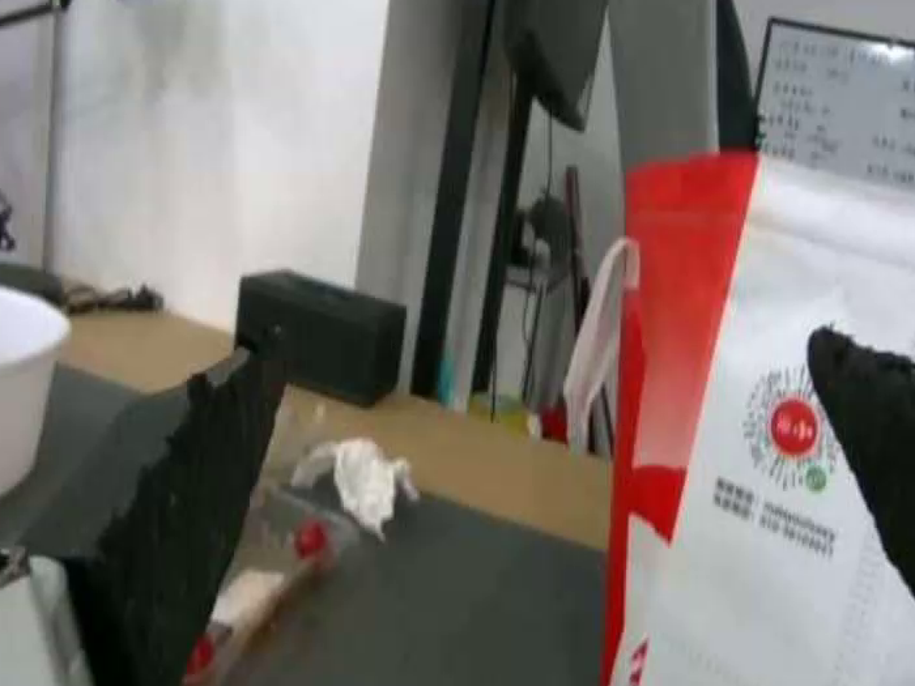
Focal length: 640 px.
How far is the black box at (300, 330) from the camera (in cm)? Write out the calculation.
Physical size ≈ 22.1 cm
Endpoints: (238, 311), (399, 361)
Apparent size = √((399 - 238)² + (361 - 311)²) = 169 px
Distance = focal length × physical size / apparent size = 640 × 22.1 / 169 = 83.7 cm
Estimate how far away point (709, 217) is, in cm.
34.8
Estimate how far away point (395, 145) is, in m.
1.00
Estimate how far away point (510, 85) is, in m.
1.43
